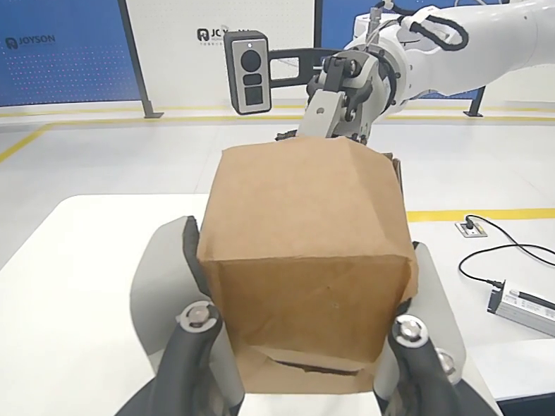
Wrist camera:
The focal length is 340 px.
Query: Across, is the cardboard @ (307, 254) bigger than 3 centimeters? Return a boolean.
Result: true
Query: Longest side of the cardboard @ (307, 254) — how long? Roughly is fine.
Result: 10 centimeters
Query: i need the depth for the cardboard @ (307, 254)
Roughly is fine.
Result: 10 centimeters
